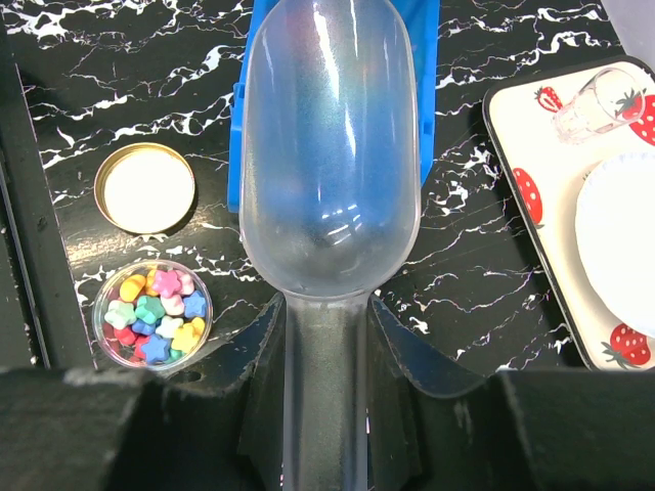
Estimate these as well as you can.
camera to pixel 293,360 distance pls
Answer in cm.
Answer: Approximately 12.9 centimetres.
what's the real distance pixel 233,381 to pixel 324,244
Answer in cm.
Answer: Best guess: 6.2 centimetres.
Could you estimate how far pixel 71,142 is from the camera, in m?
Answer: It's about 0.366 metres away.
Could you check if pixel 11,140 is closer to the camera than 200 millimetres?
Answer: no
